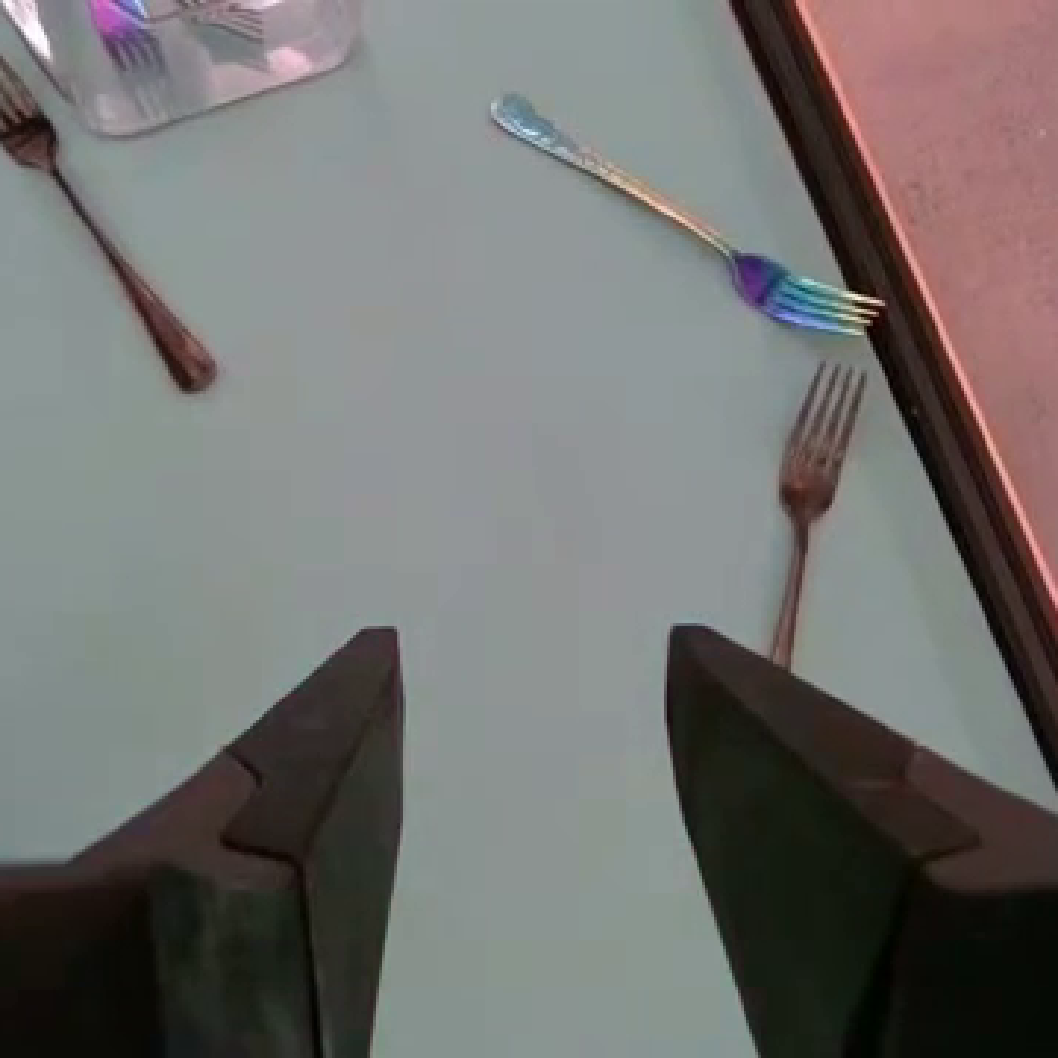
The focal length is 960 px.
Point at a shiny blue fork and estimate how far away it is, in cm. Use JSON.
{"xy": [794, 298], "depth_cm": 43.6}
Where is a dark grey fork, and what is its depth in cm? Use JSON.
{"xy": [833, 401], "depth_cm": 42.7}
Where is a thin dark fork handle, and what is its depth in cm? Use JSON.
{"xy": [186, 357], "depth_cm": 42.8}
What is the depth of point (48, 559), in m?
0.405
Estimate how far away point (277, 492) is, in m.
0.415
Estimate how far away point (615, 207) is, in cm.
45.2
